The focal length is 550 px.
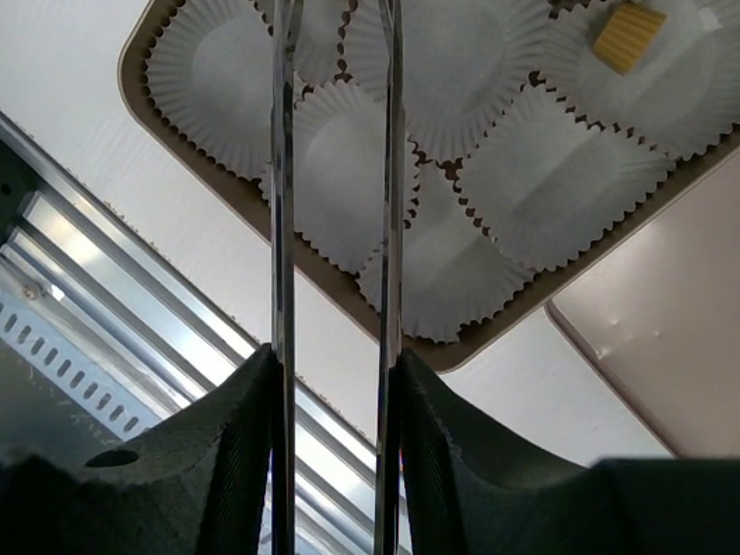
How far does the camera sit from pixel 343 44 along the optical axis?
0.214 meters

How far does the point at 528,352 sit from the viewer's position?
0.281 meters

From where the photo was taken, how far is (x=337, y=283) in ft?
0.798

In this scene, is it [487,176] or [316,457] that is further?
[316,457]

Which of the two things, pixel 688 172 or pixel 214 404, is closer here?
pixel 214 404

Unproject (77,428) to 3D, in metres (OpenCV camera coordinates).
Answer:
(-0.200, 0.103, 0.361)

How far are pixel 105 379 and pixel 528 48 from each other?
0.304 m

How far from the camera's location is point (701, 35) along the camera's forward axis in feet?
0.698

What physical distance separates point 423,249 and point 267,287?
0.090 meters

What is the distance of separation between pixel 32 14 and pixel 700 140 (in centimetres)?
30.0

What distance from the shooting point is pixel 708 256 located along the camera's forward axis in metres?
0.248

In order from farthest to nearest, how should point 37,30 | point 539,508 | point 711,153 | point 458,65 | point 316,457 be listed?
point 316,457, point 37,30, point 458,65, point 711,153, point 539,508

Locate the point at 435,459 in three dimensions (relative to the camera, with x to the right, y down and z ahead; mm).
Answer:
(10, 29, 86)

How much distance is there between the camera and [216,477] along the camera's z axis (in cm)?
7.6

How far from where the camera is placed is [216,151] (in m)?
0.240

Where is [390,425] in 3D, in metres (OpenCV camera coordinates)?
(0.005, 0.038, 0.139)

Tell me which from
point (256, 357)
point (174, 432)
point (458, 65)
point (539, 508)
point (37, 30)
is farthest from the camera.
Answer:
point (37, 30)

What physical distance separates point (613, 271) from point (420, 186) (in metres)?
0.101

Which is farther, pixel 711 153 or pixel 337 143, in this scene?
pixel 337 143

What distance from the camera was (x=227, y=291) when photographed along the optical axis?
300 millimetres

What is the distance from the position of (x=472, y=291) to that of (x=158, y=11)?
17.2 cm

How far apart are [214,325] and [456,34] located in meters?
0.196

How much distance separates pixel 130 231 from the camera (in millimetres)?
297
